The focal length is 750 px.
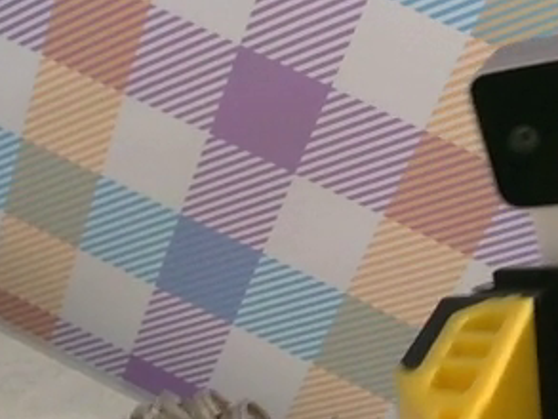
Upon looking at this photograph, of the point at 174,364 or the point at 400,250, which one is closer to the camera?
the point at 400,250

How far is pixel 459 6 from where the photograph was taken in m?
0.59

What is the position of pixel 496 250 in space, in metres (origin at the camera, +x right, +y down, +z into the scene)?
(0.194, 0.036, 0.656)

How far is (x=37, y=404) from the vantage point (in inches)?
26.69

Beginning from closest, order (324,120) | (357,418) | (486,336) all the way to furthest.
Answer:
(486,336), (324,120), (357,418)

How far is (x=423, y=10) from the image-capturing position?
0.60 meters

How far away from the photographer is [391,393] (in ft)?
2.41

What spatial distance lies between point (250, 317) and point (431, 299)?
0.594ft

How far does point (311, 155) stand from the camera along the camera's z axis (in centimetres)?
67.4

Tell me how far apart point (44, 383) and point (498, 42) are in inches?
19.82

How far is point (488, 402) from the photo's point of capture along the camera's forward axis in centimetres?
15.7

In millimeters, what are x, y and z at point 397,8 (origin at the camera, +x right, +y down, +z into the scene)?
(98, -165, 608)

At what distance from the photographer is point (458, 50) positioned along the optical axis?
60.6 centimetres

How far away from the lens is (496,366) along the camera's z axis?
0.17 metres

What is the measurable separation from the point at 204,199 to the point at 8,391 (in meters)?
0.24

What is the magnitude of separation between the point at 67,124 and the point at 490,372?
63.1cm

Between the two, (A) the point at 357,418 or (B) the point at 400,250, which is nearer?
(B) the point at 400,250

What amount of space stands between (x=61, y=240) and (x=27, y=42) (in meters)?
0.20

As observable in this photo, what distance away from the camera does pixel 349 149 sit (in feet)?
2.17

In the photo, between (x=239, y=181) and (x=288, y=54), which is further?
(x=239, y=181)

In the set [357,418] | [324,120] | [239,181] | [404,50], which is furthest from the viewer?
[357,418]

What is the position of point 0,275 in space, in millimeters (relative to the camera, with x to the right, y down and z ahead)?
(-294, 70, 815)

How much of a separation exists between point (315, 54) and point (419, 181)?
0.14 metres
